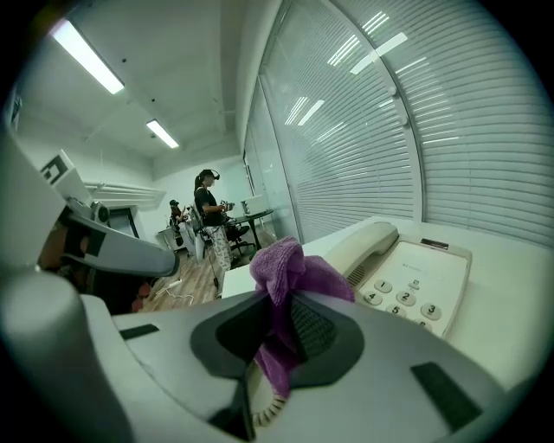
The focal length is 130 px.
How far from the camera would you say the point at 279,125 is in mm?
1059

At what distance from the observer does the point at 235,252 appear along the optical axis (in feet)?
9.009

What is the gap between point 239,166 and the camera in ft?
13.144

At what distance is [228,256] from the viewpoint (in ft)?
6.041

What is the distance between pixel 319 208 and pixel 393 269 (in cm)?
82.7

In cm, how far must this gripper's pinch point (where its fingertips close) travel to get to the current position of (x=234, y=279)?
24.4

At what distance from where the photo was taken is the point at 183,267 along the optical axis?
8.104 ft

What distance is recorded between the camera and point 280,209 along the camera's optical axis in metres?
1.809

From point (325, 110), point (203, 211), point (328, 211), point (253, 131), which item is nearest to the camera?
point (325, 110)

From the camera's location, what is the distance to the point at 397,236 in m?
0.165

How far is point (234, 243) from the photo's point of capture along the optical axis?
2998mm

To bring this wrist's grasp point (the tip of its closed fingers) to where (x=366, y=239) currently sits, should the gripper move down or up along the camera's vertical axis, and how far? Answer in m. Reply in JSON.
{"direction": "up", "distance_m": 0.032}

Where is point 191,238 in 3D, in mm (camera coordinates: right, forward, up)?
(-2372, 3177, -381)

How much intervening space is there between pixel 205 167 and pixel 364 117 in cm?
448.1

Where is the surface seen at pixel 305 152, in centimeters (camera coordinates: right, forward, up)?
(18.9, 86.2, 51.6)

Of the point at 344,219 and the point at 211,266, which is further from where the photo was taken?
the point at 211,266

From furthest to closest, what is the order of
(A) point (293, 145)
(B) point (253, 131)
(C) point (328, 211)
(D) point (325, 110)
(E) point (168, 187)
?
(E) point (168, 187), (B) point (253, 131), (A) point (293, 145), (C) point (328, 211), (D) point (325, 110)

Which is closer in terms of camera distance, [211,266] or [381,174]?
[381,174]

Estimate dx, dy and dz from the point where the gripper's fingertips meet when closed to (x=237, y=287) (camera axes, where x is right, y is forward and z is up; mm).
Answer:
(-86, 166, -91)

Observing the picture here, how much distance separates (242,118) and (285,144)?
81.01 inches

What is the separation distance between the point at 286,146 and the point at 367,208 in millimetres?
886

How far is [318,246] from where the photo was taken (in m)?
0.373

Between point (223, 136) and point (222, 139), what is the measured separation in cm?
13.7

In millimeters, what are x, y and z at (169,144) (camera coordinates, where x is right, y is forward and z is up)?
(-2642, 2314, 1922)

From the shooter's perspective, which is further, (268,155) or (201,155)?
(201,155)

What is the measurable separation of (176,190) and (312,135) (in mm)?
4500

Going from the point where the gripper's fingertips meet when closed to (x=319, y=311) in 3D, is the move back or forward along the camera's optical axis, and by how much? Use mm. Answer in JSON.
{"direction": "back", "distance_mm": 37}
